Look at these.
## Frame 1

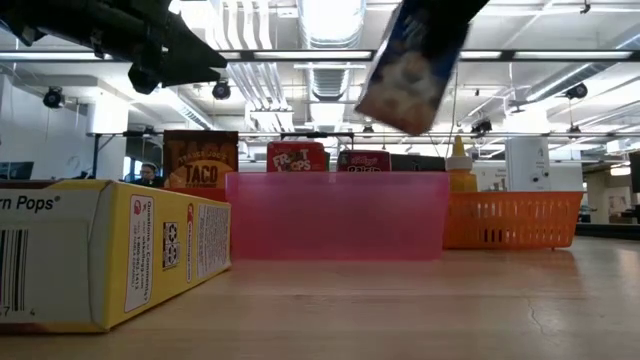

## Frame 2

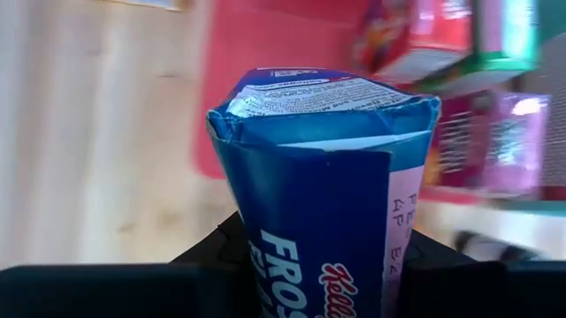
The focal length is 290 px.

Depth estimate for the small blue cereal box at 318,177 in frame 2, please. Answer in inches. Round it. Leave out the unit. 2
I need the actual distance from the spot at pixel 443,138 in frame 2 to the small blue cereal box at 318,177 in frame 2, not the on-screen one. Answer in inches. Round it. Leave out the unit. 9
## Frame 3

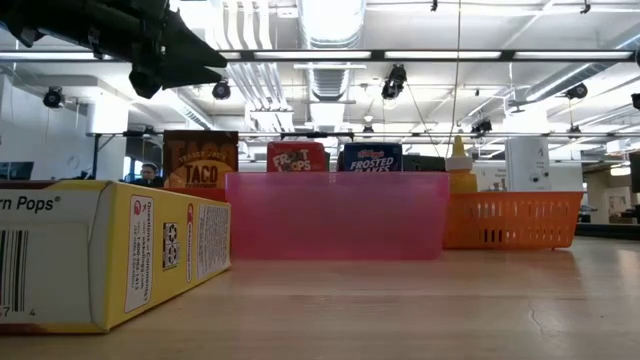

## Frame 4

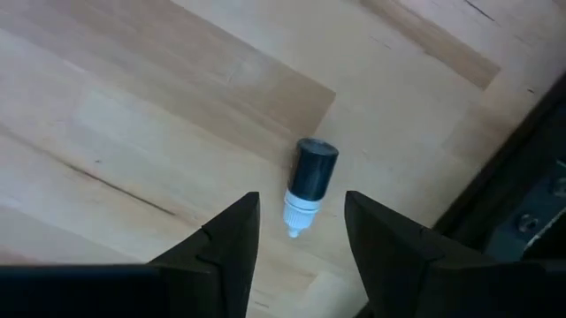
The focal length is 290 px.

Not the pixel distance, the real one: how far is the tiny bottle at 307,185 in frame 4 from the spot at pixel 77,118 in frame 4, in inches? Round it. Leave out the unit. 4
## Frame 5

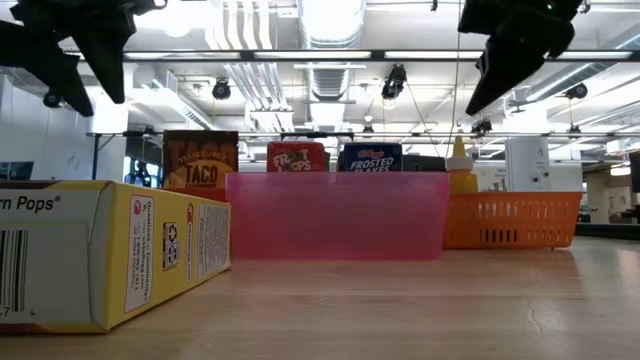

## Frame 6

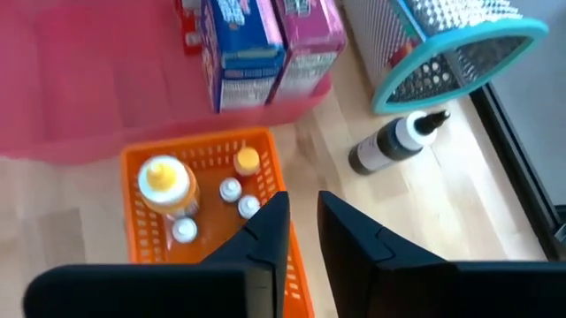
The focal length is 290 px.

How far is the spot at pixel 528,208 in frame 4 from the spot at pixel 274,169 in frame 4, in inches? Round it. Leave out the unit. 4
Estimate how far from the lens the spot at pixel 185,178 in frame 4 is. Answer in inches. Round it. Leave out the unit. 6
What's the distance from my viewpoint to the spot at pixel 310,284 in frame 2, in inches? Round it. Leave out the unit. 2
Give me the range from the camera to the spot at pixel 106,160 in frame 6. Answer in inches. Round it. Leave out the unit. 10
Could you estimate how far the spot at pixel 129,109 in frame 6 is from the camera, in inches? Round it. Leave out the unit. 11
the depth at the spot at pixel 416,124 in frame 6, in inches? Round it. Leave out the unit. 9
